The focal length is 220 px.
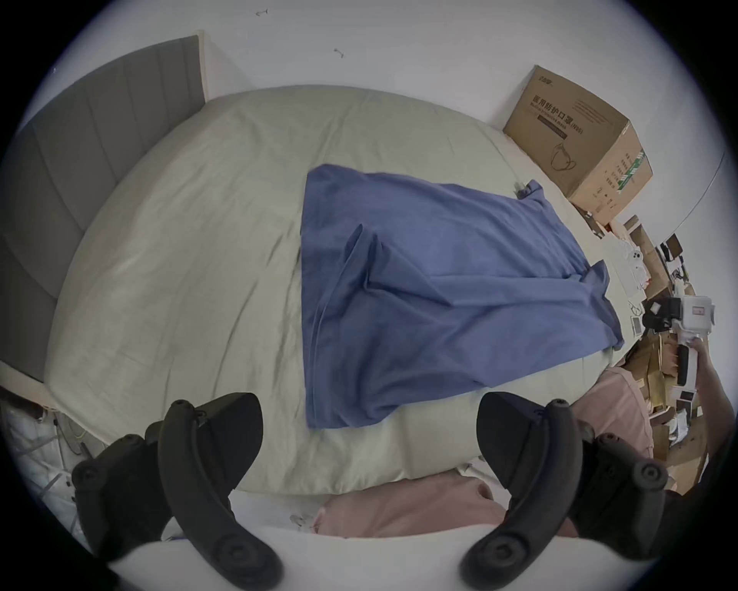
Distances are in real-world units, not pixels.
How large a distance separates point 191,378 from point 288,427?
10.4 centimetres

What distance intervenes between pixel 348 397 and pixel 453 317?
0.454ft

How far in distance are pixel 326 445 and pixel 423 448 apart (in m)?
0.088

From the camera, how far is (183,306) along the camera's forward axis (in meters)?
0.177

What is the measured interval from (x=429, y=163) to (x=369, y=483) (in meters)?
0.501

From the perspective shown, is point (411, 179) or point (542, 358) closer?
point (542, 358)

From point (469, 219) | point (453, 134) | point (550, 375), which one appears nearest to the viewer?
point (550, 375)

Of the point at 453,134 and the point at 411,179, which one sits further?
the point at 453,134

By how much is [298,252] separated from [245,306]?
0.265 ft

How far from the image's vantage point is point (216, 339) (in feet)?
0.569

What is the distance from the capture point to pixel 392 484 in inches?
5.80

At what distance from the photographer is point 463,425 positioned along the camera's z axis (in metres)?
0.179

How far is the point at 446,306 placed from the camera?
0.762 feet

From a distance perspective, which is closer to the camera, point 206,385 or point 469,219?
point 206,385

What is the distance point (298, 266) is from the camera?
22.2 centimetres

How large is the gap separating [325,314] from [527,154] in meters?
1.202

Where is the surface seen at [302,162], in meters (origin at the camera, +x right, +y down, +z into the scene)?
(-0.109, -0.219, 0.305)

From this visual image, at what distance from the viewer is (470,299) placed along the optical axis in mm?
240

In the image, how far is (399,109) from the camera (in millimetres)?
548

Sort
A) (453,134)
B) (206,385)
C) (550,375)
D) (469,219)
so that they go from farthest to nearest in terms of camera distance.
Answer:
1. (453,134)
2. (469,219)
3. (550,375)
4. (206,385)

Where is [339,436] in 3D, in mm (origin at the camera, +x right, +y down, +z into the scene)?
(-25, 119, 161)

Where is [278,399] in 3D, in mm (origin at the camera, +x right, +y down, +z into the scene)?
(-78, 89, 164)

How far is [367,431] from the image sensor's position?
166mm
